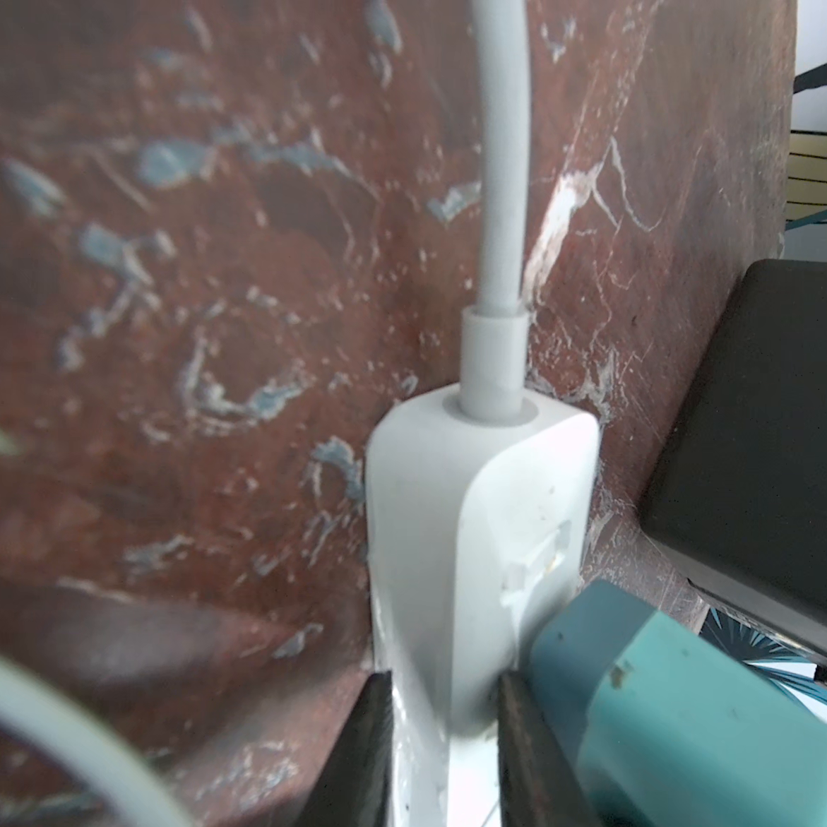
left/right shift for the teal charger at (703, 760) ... right: 4 centimetres
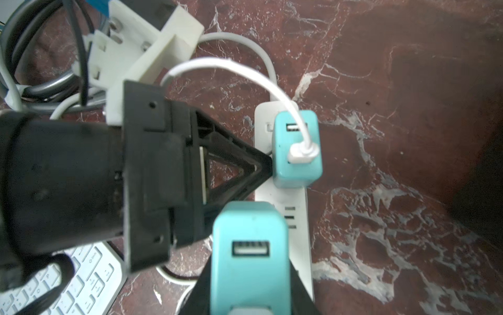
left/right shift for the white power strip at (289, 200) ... right: 3 centimetres
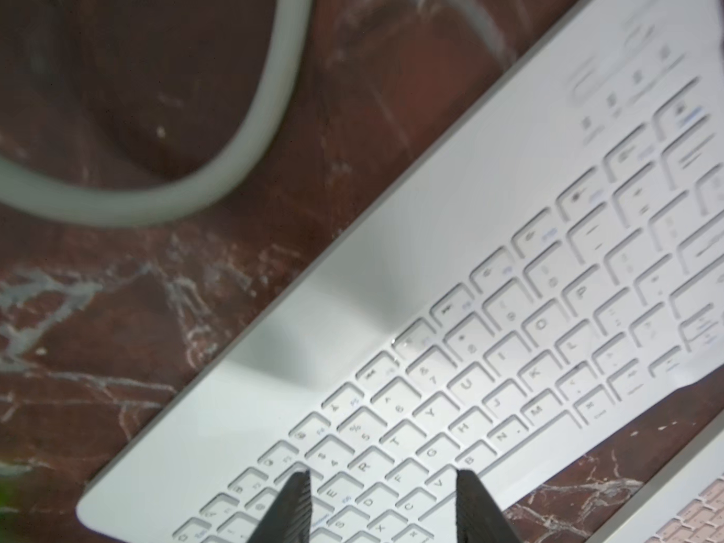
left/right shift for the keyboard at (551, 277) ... right: 6 centimetres
